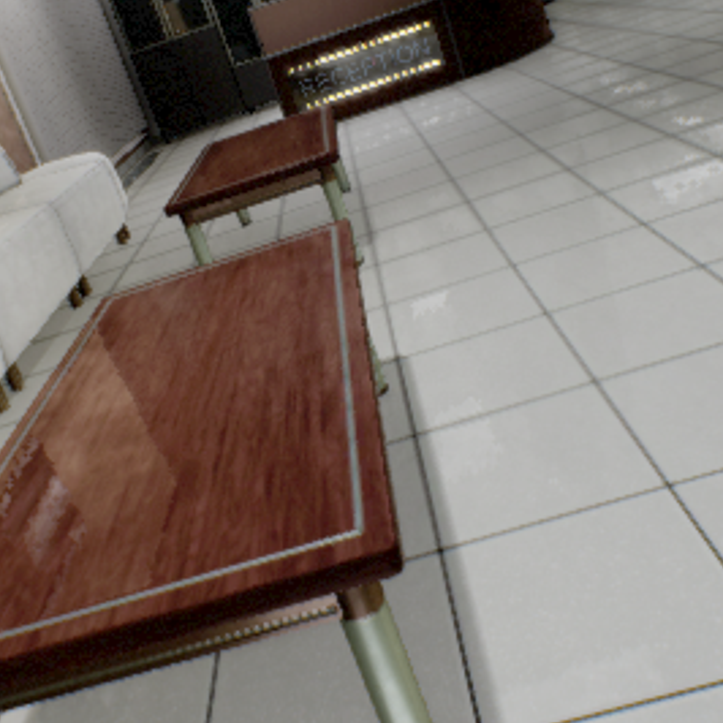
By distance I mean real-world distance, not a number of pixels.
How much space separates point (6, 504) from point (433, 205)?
312 cm

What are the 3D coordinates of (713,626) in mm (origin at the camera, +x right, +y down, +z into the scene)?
(585, 429, 1596)

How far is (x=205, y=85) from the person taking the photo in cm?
999

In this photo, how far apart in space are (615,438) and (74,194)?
3765mm

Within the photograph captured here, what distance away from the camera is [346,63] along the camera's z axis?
7298 mm

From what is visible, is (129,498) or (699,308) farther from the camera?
(699,308)

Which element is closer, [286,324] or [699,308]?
[286,324]

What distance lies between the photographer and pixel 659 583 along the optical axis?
1716 mm

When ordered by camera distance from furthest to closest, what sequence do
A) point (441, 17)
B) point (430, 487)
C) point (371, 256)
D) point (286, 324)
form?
point (441, 17), point (371, 256), point (430, 487), point (286, 324)

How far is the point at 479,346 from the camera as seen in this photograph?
9.16 ft

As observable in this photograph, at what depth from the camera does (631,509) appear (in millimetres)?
1913

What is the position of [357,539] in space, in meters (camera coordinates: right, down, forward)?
(-0.01, 0.22, 1.17)

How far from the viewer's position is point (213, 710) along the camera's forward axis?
5.81 ft

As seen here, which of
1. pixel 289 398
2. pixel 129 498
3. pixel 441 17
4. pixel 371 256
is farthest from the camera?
pixel 441 17

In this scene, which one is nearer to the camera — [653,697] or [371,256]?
[653,697]

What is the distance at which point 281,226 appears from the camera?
4.92m

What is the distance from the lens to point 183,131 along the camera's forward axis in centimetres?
1021

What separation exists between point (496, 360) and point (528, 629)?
1090 mm

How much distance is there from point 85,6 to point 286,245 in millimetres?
7981

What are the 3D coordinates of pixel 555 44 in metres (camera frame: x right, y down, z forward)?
(1.75, -2.90, 7.68)

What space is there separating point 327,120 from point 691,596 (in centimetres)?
330

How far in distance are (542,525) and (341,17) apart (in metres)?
6.18

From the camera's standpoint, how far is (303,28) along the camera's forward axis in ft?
23.5
